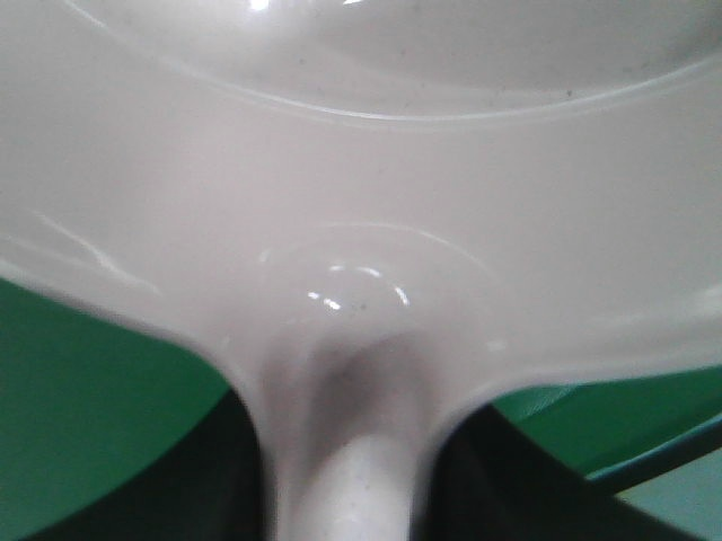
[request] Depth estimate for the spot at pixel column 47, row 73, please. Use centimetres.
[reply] 11.4
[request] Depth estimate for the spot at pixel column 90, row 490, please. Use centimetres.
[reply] 30.2
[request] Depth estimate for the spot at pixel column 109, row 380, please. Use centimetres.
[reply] 24.5
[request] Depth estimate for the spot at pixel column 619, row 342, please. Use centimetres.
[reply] 11.9
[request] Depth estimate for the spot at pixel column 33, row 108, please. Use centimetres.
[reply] 11.0
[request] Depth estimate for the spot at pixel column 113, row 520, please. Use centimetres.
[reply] 6.3
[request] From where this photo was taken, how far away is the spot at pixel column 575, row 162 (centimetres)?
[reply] 11.5
